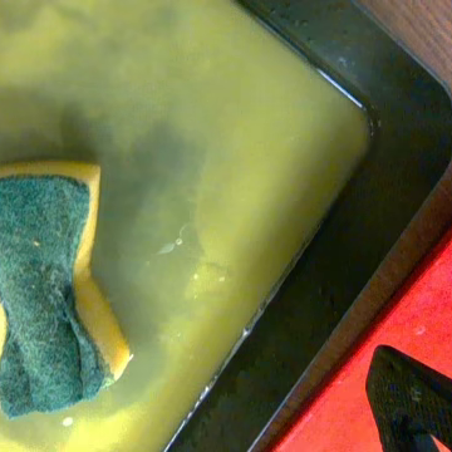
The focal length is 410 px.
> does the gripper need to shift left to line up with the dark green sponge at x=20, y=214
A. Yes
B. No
A
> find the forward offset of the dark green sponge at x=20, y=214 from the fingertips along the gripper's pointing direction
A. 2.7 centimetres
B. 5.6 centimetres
B
